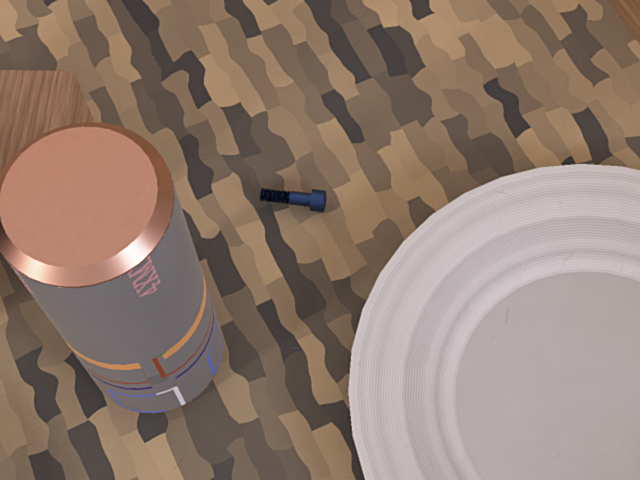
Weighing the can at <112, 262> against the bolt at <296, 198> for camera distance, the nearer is the can.
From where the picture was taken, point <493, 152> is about forty-five centimetres away.
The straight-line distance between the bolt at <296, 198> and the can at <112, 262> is sixteen centimetres.
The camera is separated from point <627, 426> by forty centimetres.
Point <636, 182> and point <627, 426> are ten centimetres apart.
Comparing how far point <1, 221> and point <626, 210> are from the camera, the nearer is point <1, 221>.
